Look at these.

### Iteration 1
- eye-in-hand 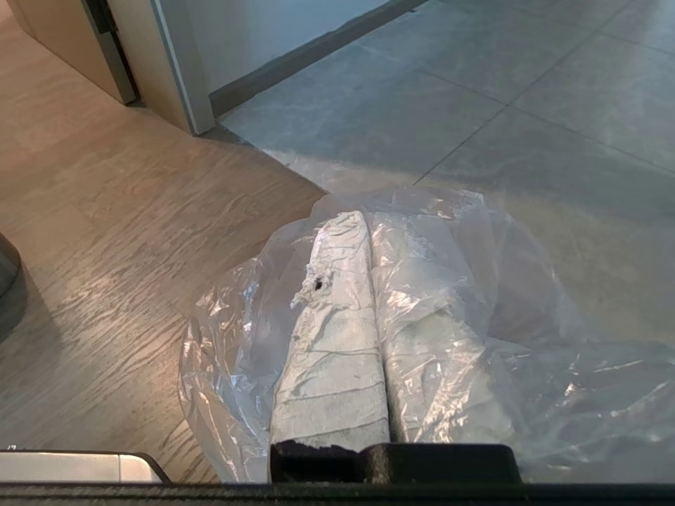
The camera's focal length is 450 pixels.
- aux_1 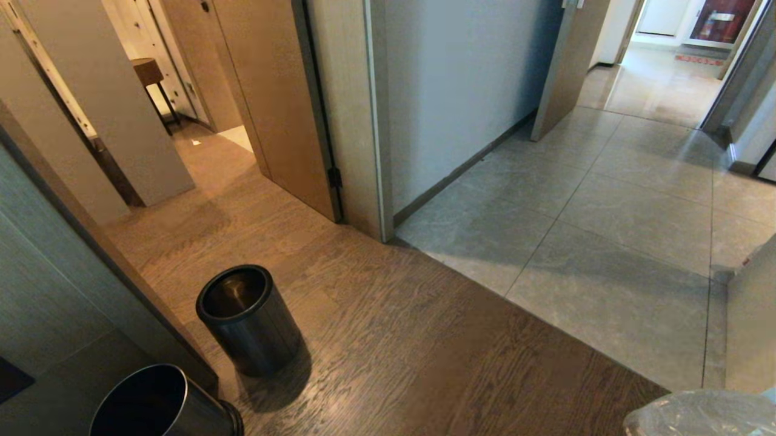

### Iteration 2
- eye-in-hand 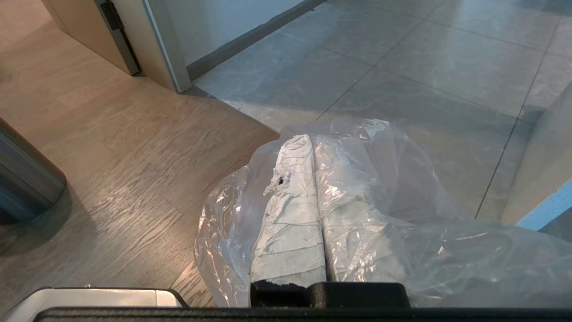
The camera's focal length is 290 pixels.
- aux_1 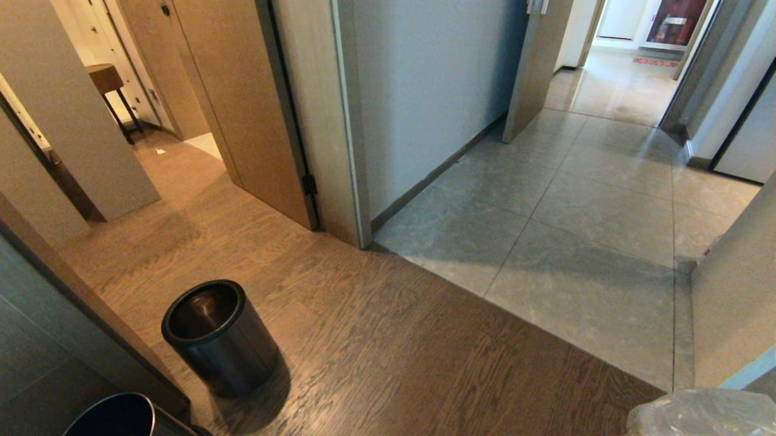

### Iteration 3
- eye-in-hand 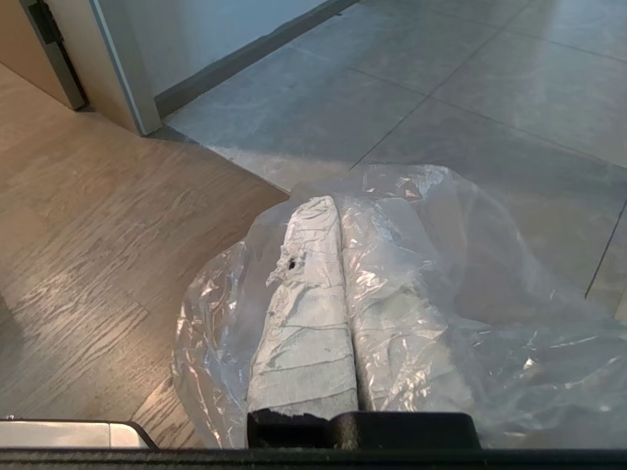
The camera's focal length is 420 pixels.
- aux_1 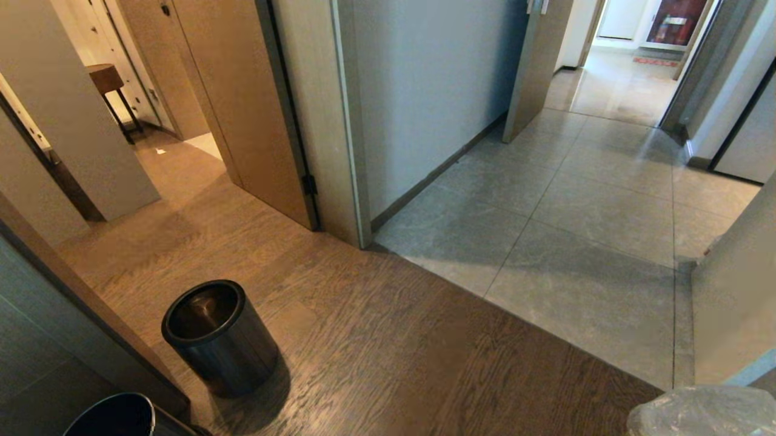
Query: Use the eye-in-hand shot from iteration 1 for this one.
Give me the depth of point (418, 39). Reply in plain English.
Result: The depth at point (418, 39) is 1.617 m.
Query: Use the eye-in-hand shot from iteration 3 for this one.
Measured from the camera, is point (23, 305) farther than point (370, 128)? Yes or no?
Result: no
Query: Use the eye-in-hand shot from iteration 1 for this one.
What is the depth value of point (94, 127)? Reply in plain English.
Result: The depth of point (94, 127) is 1.303 m.
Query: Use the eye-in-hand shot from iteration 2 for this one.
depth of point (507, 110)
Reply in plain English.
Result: The distance between the lens and point (507, 110) is 1.154 m.
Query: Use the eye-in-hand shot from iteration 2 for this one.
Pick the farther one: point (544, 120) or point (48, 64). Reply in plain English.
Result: In terms of distance to the camera, between point (544, 120) and point (48, 64) the larger belongs to point (48, 64).
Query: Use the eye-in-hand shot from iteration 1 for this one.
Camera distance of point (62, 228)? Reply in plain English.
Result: The camera sees point (62, 228) at a depth of 1.050 m.
